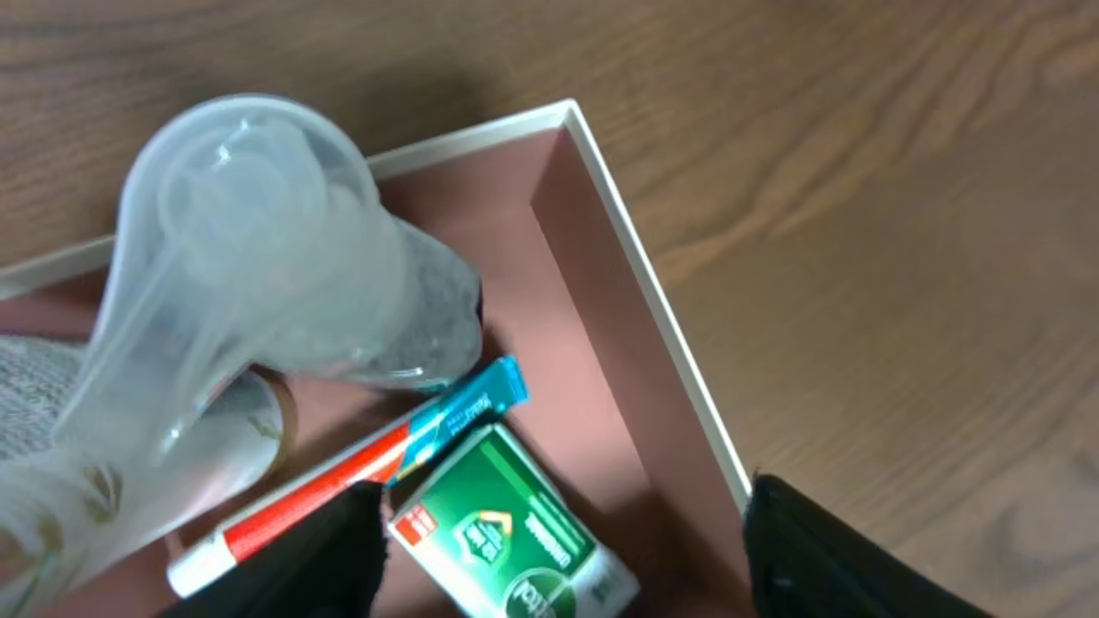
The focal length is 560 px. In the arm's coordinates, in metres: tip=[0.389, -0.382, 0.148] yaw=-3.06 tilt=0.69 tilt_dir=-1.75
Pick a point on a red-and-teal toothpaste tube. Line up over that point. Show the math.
Red-and-teal toothpaste tube: at (380, 460)
Going straight down, the gripper lands at: (482, 464)
Offset right in the image ≈ -0.037 m
Offset up in the image ≈ 0.001 m
Image right, in the arm's axes = (cos(yaw), sin(yaw)) = (cos(-3.06), sin(-3.06)) = (-0.997, -0.082)
Image up, in the arm's axes = (-sin(yaw), cos(yaw)) = (0.082, -0.997)
Move = offset right × image right + offset up × image up = -0.037 × (-0.997, -0.082) + 0.001 × (0.082, -0.997) = (0.037, 0.002) m
Target = tip + move = (0.389, -0.382) + (0.037, 0.002) = (0.426, -0.380) m
Distance to move = √(0.037² + 0.002²) = 0.037 m
Lined up to begin with (within 0.02 m)? 0.037 ≥ 0.02, so no
